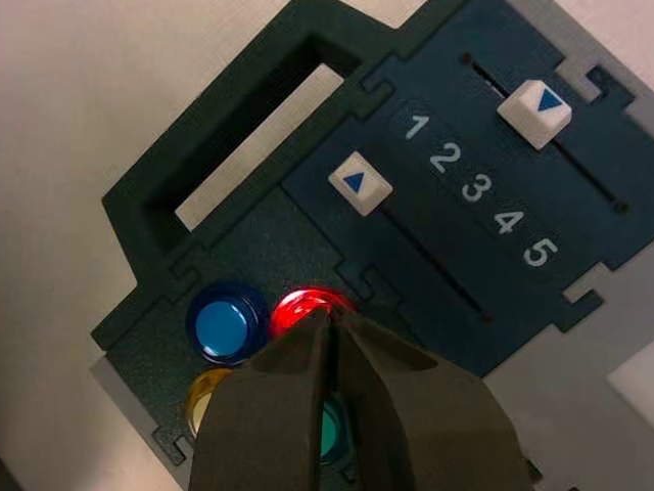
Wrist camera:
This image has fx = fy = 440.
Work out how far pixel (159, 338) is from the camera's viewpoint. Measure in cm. 16.8
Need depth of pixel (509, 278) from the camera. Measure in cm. 14.9
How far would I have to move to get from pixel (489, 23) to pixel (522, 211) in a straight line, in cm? 6.4
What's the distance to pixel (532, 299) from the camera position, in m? 0.148
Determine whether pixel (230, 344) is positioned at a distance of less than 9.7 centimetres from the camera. No.
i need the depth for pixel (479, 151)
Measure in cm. 14.9
